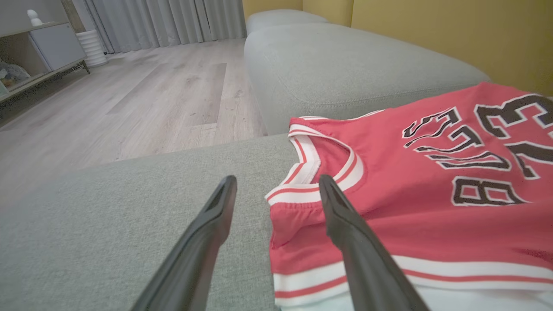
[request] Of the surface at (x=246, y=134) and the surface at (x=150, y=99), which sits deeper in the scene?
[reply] surface at (x=150, y=99)
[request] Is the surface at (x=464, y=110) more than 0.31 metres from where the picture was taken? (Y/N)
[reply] N
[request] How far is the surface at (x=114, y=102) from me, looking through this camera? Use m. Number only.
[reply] 1.42
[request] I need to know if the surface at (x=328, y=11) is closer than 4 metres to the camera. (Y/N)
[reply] Y
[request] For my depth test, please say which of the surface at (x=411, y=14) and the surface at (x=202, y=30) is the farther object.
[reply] surface at (x=202, y=30)
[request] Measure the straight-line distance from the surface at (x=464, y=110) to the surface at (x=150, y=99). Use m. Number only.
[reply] 1.65
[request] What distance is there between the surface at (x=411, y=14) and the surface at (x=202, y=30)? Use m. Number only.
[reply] 2.96
